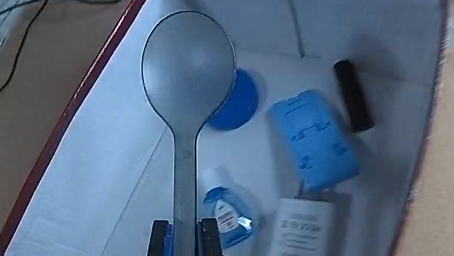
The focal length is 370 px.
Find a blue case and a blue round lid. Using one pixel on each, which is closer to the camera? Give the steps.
Blue case: at (324, 160), depth ≈ 21.8 cm
Blue round lid: at (240, 105), depth ≈ 27.0 cm
Depths: 21.8 < 27.0
Answer: blue case
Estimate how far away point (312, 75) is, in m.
0.271
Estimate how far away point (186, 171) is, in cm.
12.4
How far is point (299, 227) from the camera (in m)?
0.205
